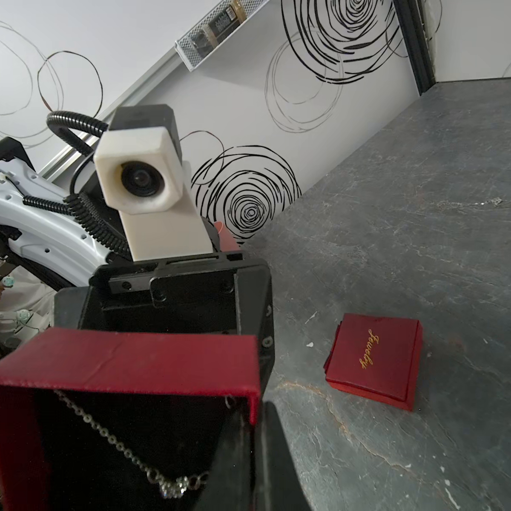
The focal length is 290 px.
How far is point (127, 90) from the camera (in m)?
0.582
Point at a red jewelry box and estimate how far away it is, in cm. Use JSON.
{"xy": [371, 366], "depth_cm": 30.4}
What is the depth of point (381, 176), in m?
0.571
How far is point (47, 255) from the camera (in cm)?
37.2
